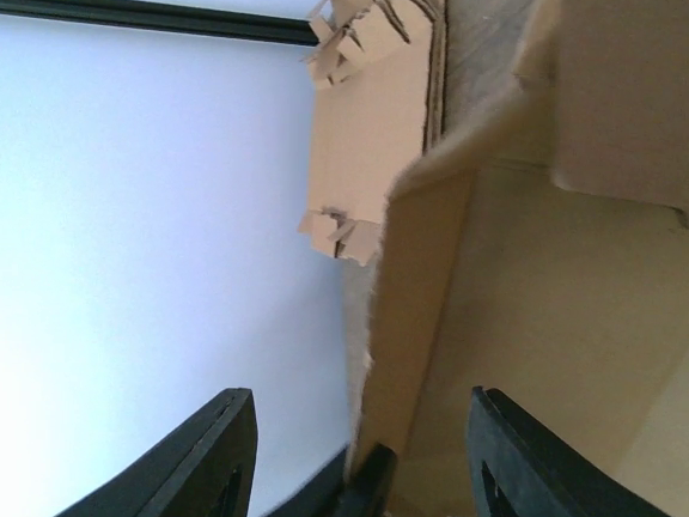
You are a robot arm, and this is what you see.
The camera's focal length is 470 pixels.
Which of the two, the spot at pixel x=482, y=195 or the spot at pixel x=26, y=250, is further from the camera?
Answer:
The spot at pixel x=26, y=250
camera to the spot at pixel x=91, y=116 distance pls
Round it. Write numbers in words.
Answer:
Sixty-seven centimetres
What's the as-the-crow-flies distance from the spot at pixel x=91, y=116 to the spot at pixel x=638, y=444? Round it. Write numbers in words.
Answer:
Seventy-three centimetres
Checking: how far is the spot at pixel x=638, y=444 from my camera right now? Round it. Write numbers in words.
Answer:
Twenty-two centimetres
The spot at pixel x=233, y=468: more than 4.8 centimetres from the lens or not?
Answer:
Yep
